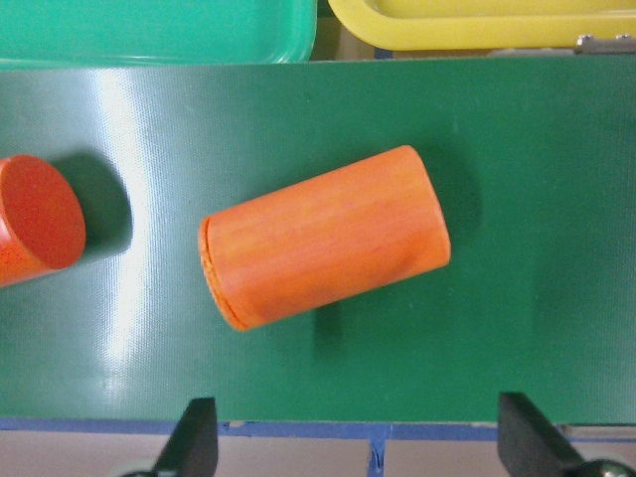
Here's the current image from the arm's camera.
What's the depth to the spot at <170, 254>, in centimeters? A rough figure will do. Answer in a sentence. The z-distance from the camera to the spot at <170, 254> is 19 cm.
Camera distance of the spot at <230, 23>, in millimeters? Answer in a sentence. The spot at <230, 23> has a depth from the camera of 250 mm.
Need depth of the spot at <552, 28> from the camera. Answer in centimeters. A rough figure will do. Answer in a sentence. The camera is separated from the spot at <552, 28> by 22 cm.
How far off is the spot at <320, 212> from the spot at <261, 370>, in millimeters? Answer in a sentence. The segment joining the spot at <261, 370> and the spot at <320, 212> has a length of 80 mm.
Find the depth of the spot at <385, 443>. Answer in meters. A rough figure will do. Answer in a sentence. In camera coordinates, the spot at <385, 443> has a depth of 0.27 m.
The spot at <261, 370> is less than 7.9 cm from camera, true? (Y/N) N
